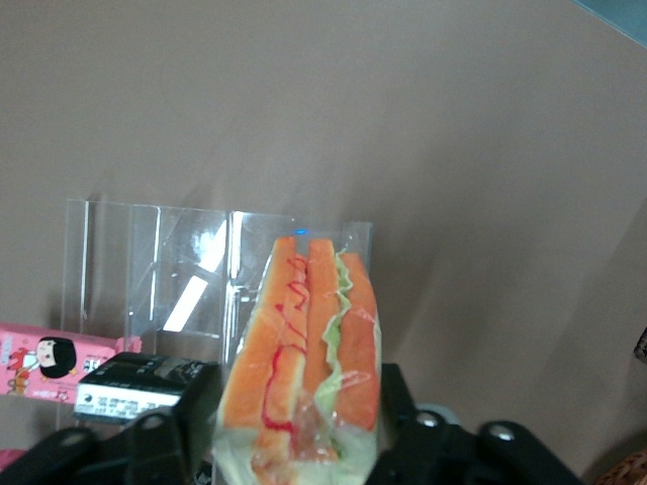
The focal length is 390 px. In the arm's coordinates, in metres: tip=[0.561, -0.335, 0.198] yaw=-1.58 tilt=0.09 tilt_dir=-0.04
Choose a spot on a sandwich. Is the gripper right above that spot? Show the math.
Sandwich: pixel (299, 406)
Spot straight below the gripper: (303, 376)
Offset right in the picture: about 0.001 m
Offset up in the picture: about 0.003 m
Picture right, in the arm's axes = (cos(yaw), sin(yaw)) = (cos(-1.58), sin(-1.58)) = (-0.009, -1.000)
Picture up, in the arm's axes = (-sin(yaw), cos(yaw)) = (1.000, -0.009)
Move = offset right * picture right + offset up * picture up = 0.001 * (-0.009, -1.000) + 0.003 * (1.000, -0.009) = (0.003, -0.001) m
Goal = tip + move = (0.561, -0.335) + (0.003, -0.001) = (0.564, -0.336) m
Distance to move = sqrt(0.003^2 + (-0.001)^2) = 0.003 m
Lined up (within 0.02 m)? 0.003 < 0.02, so yes
